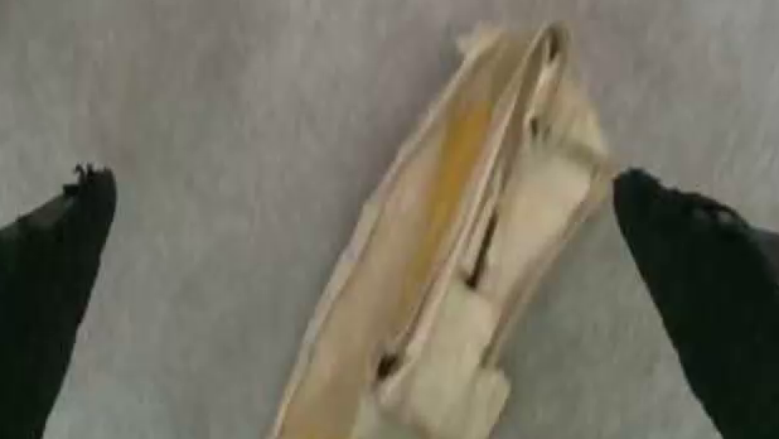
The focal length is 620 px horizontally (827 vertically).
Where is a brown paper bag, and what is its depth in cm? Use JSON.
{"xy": [395, 395], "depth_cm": 23.9}
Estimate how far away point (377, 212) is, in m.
0.28
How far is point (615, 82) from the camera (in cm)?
29.1
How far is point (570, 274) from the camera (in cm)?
28.1
